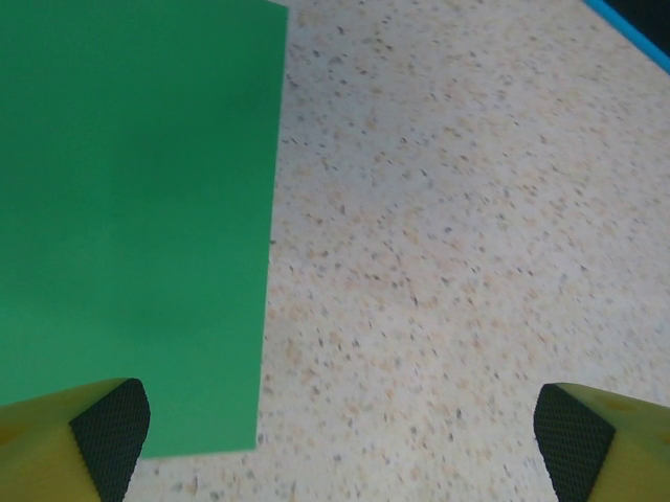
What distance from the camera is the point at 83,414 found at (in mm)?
72

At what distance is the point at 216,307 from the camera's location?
6.33 inches

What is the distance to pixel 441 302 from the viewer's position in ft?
0.664

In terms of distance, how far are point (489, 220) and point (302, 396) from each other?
133 mm

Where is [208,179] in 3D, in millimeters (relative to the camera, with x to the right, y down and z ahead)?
(-51, -29, 163)

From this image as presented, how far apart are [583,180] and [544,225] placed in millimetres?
46

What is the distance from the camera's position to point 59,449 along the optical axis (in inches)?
2.58

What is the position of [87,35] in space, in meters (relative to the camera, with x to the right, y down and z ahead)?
(-0.092, -0.080, 0.150)

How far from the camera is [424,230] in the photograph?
0.202 meters

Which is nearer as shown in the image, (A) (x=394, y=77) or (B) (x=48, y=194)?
(B) (x=48, y=194)

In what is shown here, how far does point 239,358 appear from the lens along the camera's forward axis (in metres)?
0.163

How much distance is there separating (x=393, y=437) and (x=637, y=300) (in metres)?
0.193

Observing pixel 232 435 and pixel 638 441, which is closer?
pixel 638 441

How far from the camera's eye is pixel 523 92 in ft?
0.772

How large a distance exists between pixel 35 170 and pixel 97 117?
0.029 meters

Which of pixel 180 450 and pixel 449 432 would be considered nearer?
pixel 180 450

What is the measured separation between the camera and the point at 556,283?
23.5cm
